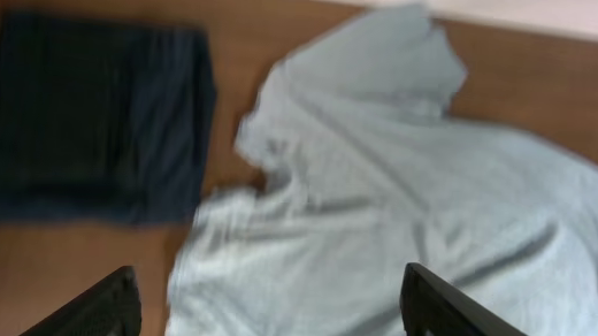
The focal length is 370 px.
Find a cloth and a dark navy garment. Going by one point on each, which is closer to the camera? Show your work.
Cloth: at (404, 184), depth ~ 48.8 cm
Dark navy garment: at (77, 104), depth ~ 40.7 cm
Comparison: 40.7 < 48.8
Closer to the camera: dark navy garment
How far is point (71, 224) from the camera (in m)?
0.428
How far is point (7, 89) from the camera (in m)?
0.399
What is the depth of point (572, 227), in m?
0.511
